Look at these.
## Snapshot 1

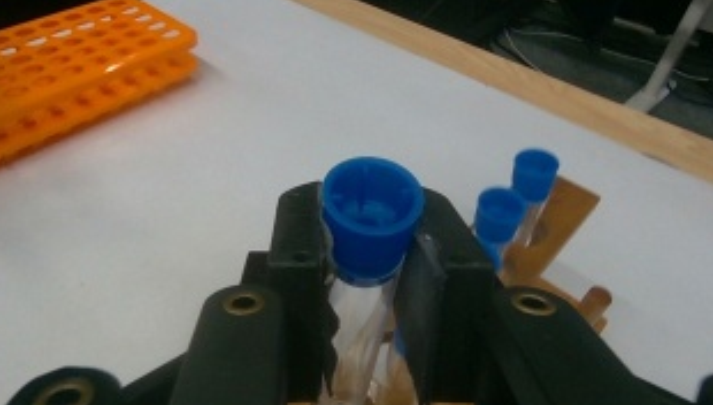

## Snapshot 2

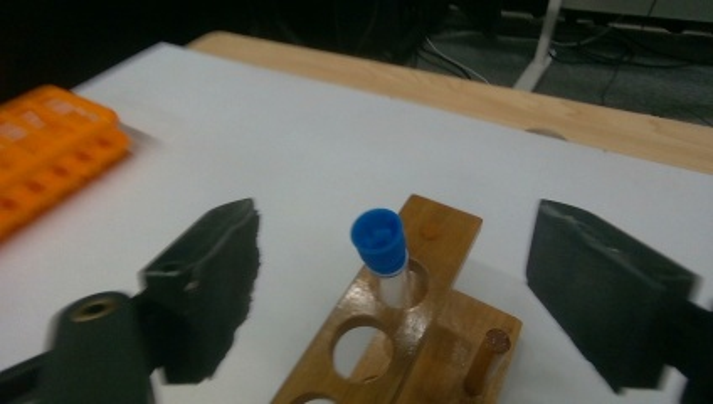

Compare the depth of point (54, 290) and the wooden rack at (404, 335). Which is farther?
point (54, 290)
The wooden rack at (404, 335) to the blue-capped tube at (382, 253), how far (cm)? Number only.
4.1
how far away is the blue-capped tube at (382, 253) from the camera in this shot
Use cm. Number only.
10.7
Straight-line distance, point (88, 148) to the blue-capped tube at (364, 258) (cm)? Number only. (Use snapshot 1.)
36.3
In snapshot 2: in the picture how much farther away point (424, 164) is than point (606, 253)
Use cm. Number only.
24.6
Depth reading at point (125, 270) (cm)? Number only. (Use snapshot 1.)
29.6
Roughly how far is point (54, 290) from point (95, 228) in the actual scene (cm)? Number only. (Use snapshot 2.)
5.8
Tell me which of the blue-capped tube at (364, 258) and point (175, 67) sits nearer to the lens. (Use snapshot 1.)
blue-capped tube at (364, 258)
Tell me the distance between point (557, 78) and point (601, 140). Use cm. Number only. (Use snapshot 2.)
135.3
